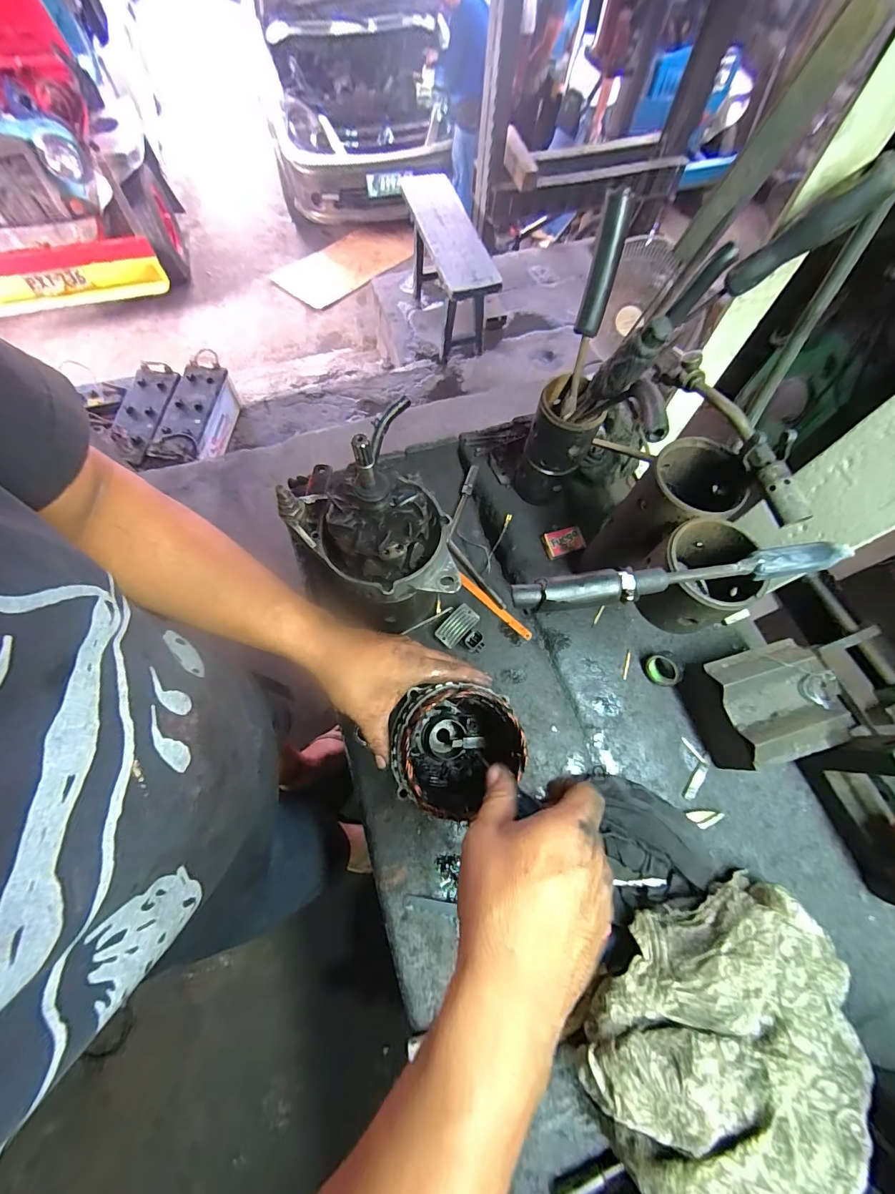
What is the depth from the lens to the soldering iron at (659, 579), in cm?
35.1
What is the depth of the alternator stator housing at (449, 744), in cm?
44.5
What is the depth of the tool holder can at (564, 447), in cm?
58.6
